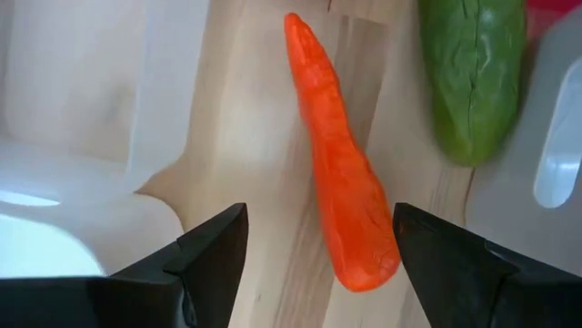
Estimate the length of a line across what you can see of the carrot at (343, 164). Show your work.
True span ≈ 12.5 cm
Endpoints: (317, 40), (371, 289)
Span in the image = √((371 − 317)² + (289 − 40)²) = 255 px
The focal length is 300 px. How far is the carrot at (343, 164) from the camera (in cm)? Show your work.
Distance from the camera = focal length × true span ÷ span in the image = 300 × 12.5 ÷ 255 = 14.7 cm
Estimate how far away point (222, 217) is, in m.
0.09
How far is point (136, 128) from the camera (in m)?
0.17
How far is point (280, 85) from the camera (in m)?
0.17
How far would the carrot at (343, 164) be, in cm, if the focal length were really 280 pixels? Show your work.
Distance from the camera = focal length × true span ÷ span in the image = 280 × 12.5 ÷ 255 = 13.7 cm
